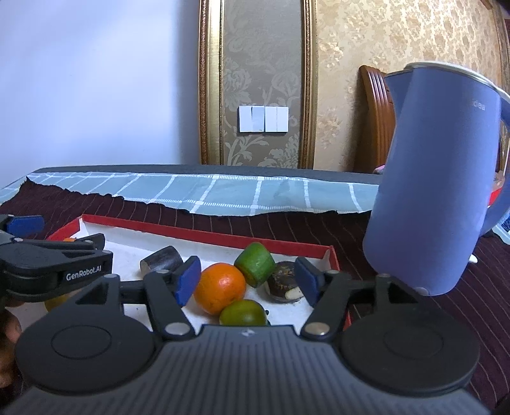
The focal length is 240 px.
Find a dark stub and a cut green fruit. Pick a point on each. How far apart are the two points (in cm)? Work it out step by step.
Dark stub: at (161, 260), depth ≈ 19.9 cm
Cut green fruit: at (255, 264), depth ≈ 18.0 cm
Offset in the image plane ≈ 8.3 cm
Depth offset = 19.9 − 18.0 = 1.9 cm
Straight-line distance = √(offset in the image plane² + depth offset²) = √(8.3² + 1.9²) = 8.5 cm
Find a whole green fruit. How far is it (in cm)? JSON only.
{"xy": [243, 313], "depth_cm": 15.2}
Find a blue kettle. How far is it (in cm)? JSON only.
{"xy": [437, 192], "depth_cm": 16.5}
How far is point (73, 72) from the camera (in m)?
0.636
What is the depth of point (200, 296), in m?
0.169
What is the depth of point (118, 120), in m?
0.761
